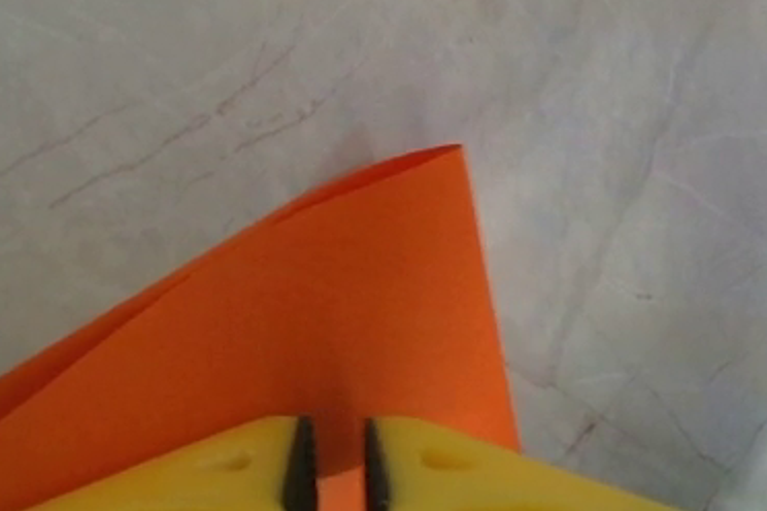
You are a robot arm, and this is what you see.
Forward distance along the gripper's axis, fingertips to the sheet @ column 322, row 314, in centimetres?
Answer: 0.5 centimetres
